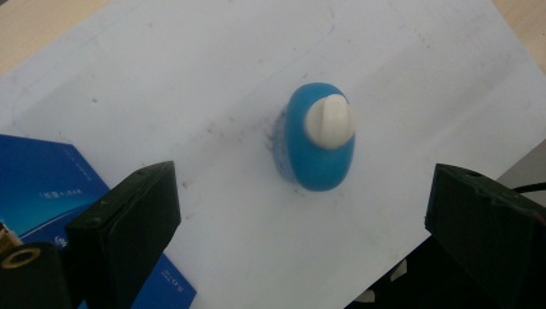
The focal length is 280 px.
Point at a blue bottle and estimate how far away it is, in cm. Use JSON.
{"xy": [313, 131], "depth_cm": 17.8}
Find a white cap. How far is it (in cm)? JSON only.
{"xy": [330, 117], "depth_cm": 17.1}
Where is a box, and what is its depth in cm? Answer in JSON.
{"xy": [52, 184], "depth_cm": 25.9}
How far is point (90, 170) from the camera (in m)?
0.339
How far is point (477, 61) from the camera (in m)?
0.388
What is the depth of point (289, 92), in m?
0.368
